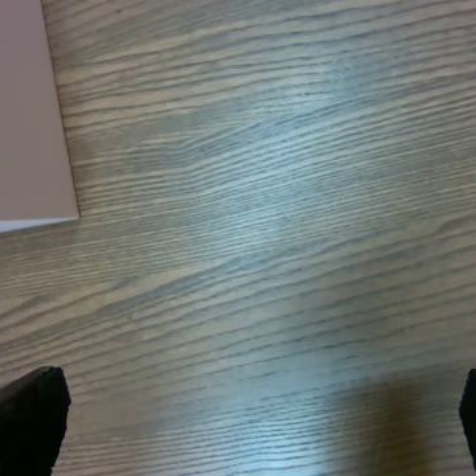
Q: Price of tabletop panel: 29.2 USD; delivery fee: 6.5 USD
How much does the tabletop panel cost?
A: The tabletop panel costs 29.2 USD.
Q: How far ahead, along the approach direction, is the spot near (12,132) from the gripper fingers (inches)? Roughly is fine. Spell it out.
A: Seven inches.
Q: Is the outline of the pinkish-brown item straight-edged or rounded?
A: The part that shows has straight edges meeting at a corner.
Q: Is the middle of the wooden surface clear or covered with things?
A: The middle of the wooden surface is clear.
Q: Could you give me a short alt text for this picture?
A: A wood-grain surface seen from above, with a flat pinkish-brown item at the upper left and black gripper tips at the lower edges.
